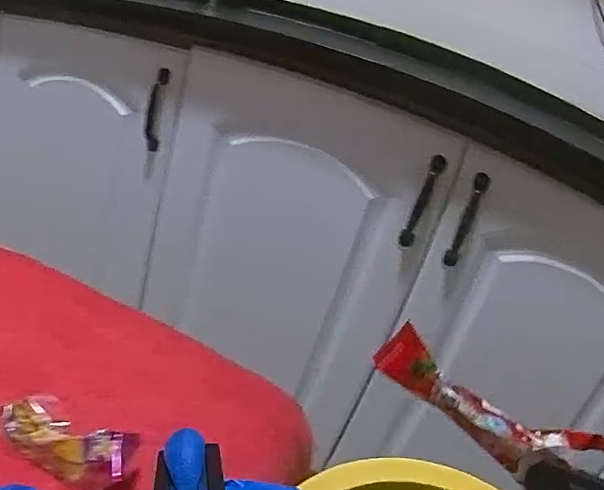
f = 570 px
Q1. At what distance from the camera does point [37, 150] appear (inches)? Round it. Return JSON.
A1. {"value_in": 35}

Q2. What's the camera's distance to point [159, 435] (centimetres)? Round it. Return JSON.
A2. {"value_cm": 27}

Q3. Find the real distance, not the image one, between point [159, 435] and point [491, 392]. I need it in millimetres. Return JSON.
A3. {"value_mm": 595}

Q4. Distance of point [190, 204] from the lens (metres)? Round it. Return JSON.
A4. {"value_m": 0.83}

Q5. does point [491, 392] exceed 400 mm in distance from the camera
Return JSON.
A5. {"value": true}

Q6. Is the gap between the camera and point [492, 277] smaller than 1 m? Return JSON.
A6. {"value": true}

